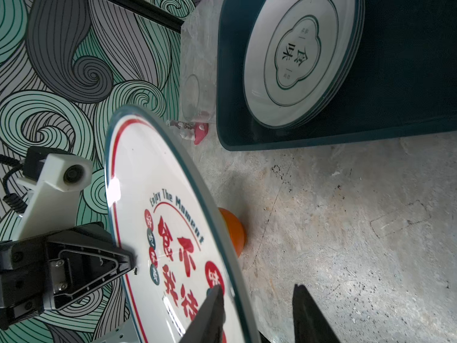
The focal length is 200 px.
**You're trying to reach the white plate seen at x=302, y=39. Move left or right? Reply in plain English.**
Aligning the TCP with the white plate seen at x=302, y=39 requires a shift to the right.

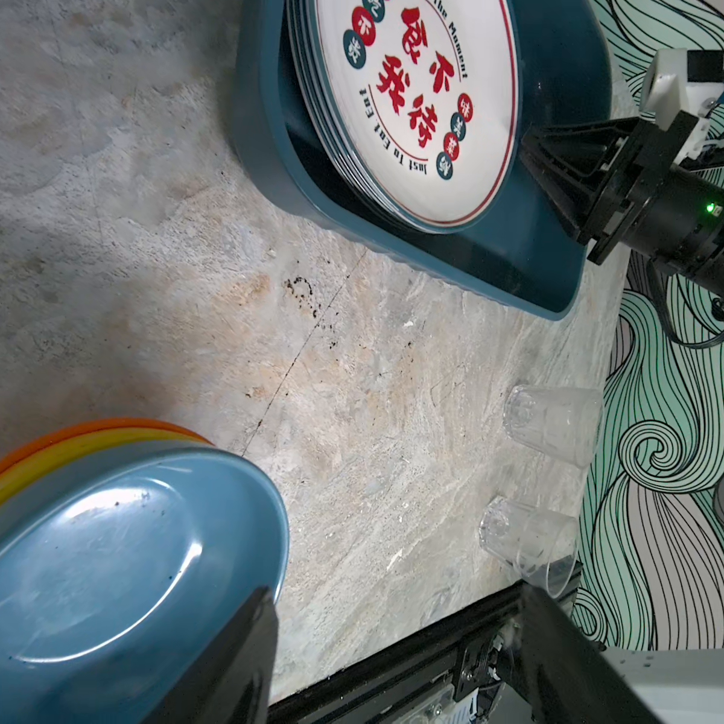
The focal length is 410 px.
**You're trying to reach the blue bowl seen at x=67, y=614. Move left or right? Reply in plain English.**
Aligning the TCP with the blue bowl seen at x=67, y=614 requires a shift to the left.

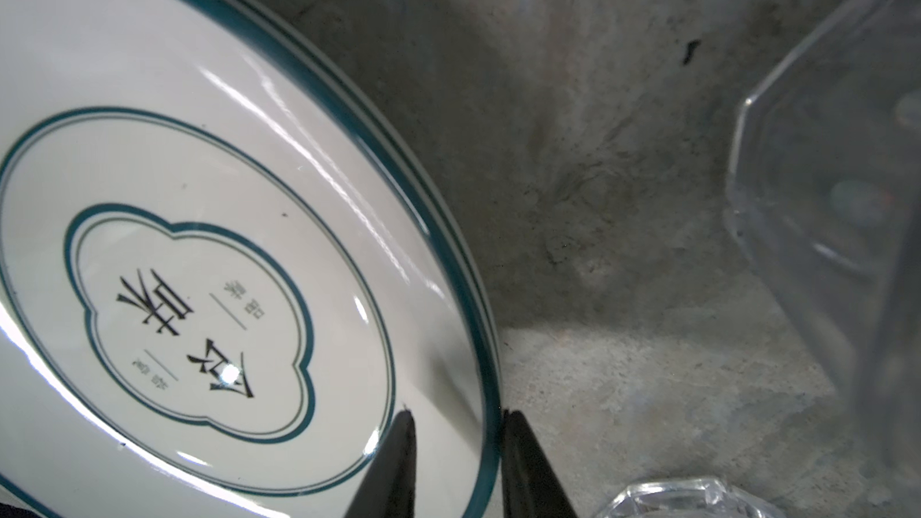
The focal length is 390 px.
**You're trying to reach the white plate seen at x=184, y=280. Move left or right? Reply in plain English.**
Aligning the TCP with the white plate requires a shift to the left.

